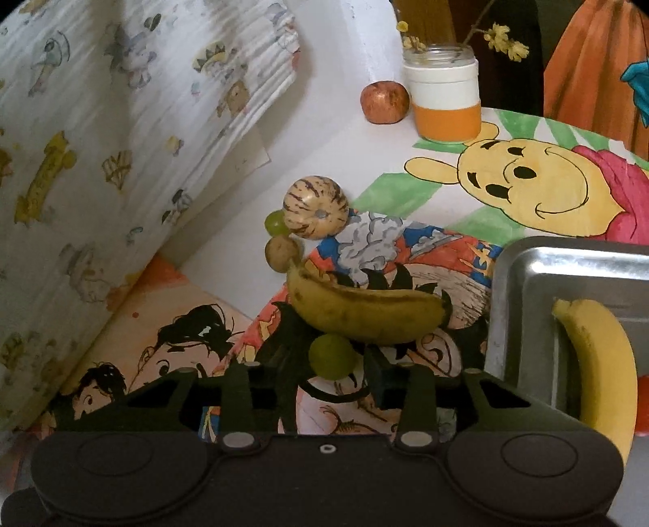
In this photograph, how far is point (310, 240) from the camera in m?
0.24

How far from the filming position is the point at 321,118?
1.128 ft

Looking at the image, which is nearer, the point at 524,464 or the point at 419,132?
the point at 524,464

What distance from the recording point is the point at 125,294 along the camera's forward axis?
0.23 metres

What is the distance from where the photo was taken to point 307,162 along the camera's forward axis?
33.4cm

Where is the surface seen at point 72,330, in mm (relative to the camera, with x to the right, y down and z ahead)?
(-217, 43, 189)

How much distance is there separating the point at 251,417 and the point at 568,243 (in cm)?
20.1

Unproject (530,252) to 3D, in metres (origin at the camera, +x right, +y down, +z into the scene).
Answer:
(0.128, -0.017, 0.160)

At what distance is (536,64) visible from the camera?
1.095 ft

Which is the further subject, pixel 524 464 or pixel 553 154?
pixel 553 154

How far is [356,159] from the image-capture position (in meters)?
0.31

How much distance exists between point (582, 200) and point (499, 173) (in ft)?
0.27

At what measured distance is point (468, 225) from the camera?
0.21 metres

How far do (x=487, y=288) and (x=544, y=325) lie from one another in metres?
0.04

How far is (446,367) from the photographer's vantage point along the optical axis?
0.15m

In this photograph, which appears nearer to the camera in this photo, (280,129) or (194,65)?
(194,65)

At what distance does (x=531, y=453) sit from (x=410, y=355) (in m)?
0.12

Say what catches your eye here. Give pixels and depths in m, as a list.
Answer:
- spotted banana (365, 312): 0.155 m
- green grape (333, 358): 0.156 m
- metal tray (568, 260): 0.148 m
